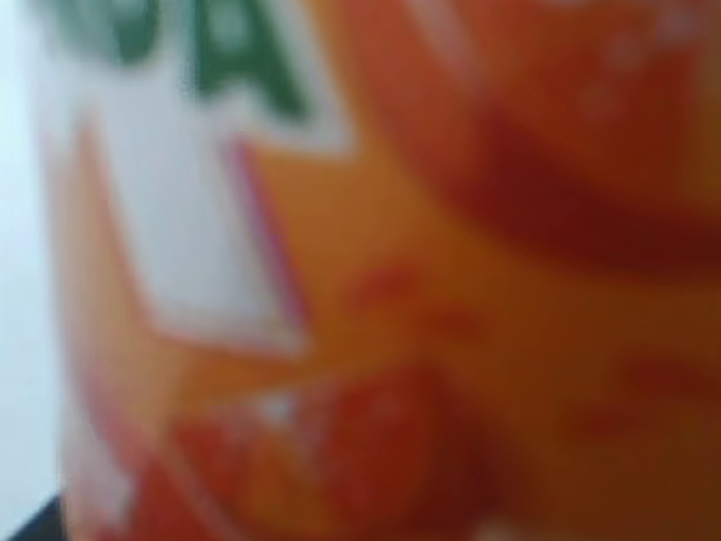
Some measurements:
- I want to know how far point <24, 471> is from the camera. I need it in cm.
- ~20.2 cm
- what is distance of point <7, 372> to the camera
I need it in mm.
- ~219 mm
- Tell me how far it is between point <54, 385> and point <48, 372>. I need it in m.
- ~0.003 m
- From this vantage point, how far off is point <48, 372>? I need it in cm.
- ~22.0 cm
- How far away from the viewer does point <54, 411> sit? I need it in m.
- ~0.214 m
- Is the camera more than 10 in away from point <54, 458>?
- no
